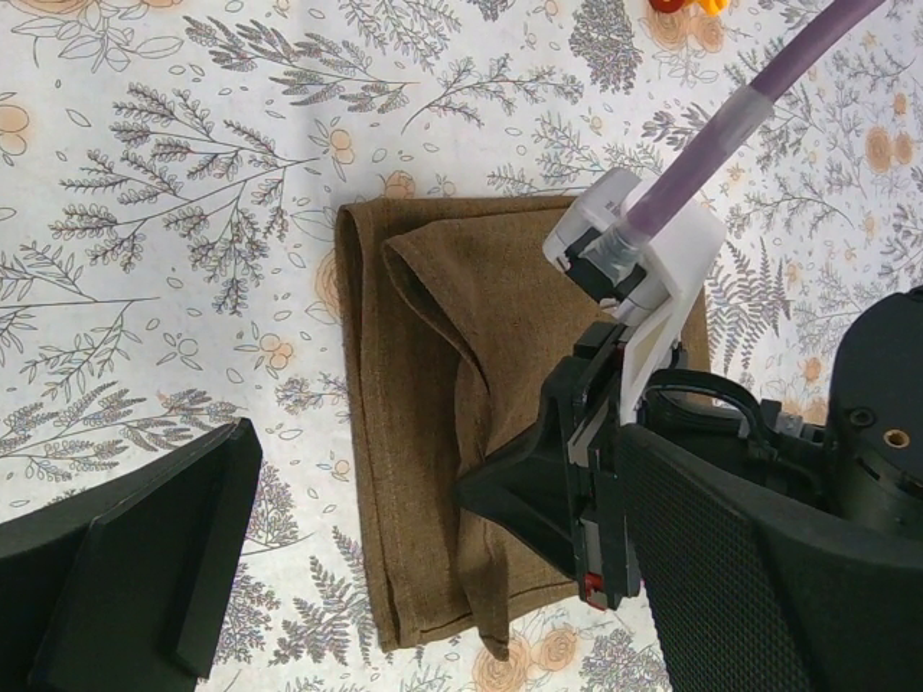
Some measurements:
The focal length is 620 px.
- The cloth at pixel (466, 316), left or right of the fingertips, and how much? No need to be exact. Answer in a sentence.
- It's 15 mm to the right.
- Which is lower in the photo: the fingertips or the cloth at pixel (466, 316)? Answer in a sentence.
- The fingertips are lower in the photo.
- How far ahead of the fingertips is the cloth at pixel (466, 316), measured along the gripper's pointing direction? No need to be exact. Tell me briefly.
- About 140 mm, forward only.
